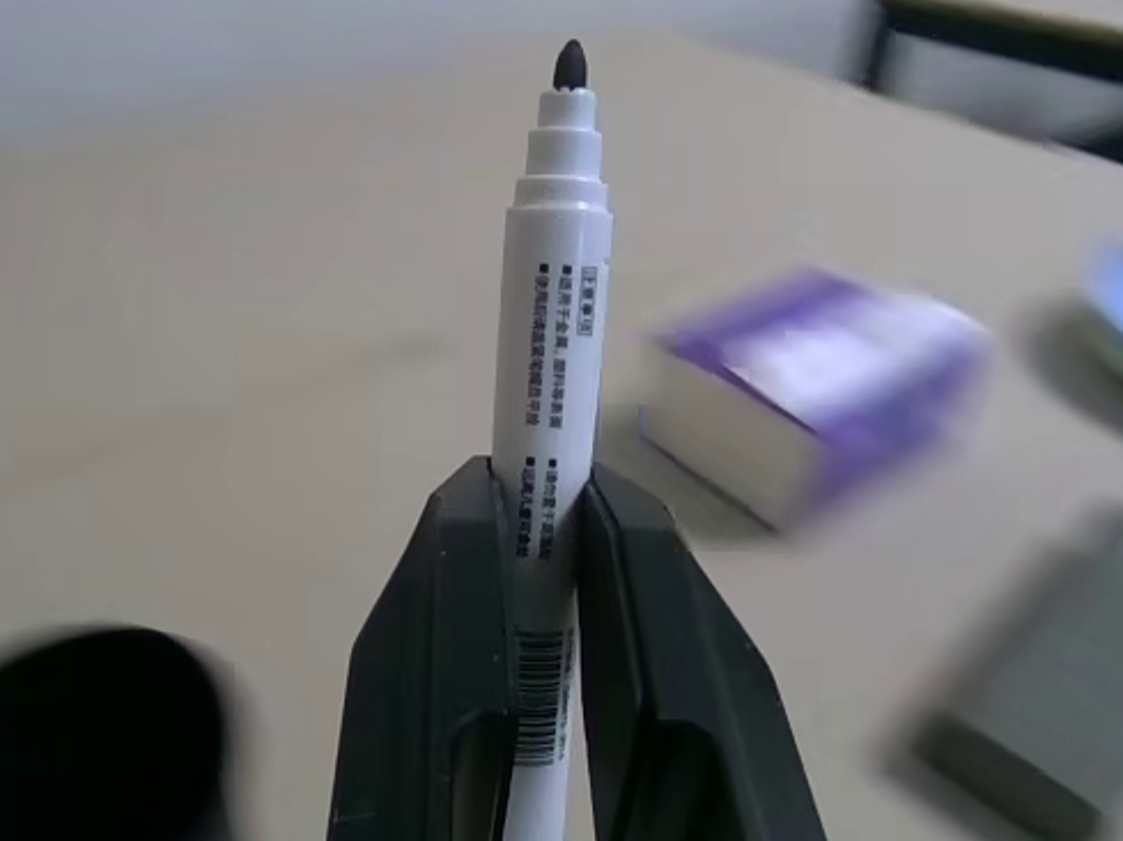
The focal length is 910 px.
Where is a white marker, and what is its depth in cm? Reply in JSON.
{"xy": [559, 224], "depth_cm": 11.6}
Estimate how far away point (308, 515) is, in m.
0.43
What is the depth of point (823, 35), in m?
1.24
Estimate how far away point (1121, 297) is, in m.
0.49
